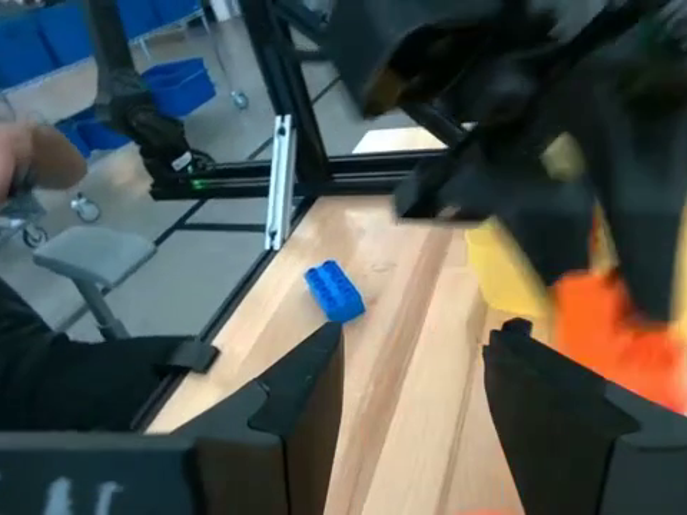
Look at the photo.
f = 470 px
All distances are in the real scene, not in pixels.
Pixel (x=566, y=52) lies at a distance from pixel (x=162, y=268) of about 242 cm.
The camera is separated from pixel (x=20, y=47) by 295 cm.
Seen from the camera, pixel (x=50, y=52) lies at a depth of 303 cm.
As the crow flies, pixel (x=20, y=47) to pixel (x=50, y=52) is 15 cm.
Along the camera's viewing axis, pixel (x=206, y=354) is 40 cm out.
A string stretched from pixel (x=338, y=192) to pixel (x=206, y=354) would measure 27 cm.
Along the camera's viewing axis, pixel (x=338, y=192) is 58 cm out.
The depth of pixel (x=566, y=52) exceeds that of pixel (x=490, y=371) by 5 cm.
